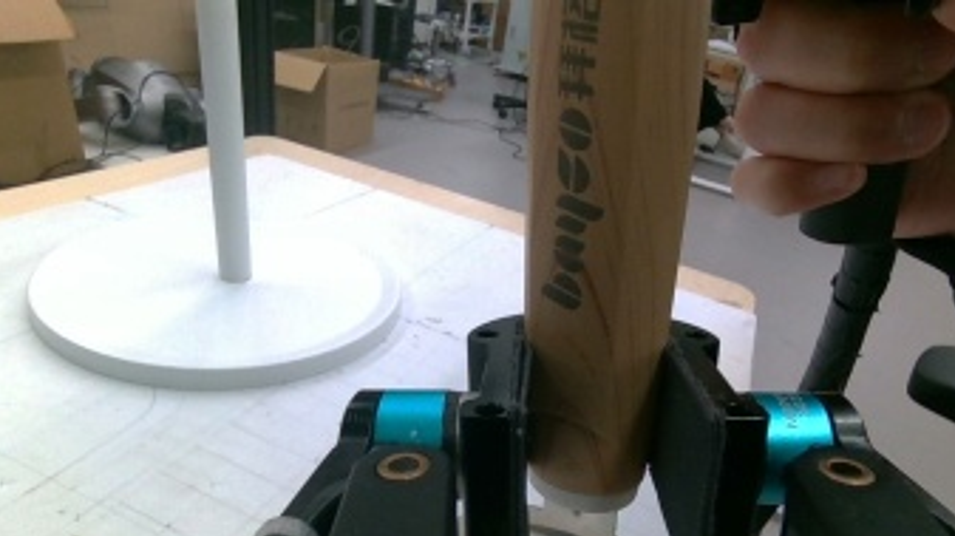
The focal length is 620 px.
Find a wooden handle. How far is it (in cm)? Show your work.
Position in the image: (602, 239)
Opposite edges: (527, 242), (677, 247)
Span in pixels = √((677 - 527)² + (247 - 242)²) = 150 px
Physical span ≈ 2.1 cm
Distance from the camera = focal length · physical span / span in pixels = 620 · 2.1 / 150 = 8.7 cm
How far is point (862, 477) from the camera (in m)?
0.069
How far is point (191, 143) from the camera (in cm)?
232.9
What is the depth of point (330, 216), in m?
0.523
